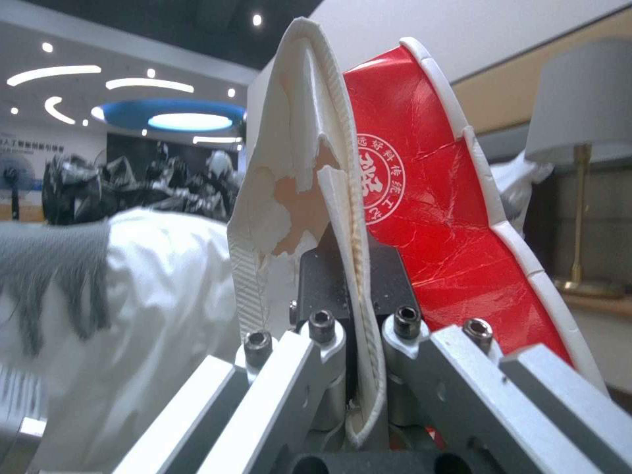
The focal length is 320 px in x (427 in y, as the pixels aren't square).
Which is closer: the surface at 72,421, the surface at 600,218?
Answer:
the surface at 72,421
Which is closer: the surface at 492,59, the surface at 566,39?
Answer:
the surface at 566,39
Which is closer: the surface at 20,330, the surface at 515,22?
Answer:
the surface at 20,330
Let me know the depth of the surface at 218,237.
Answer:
0.585 m
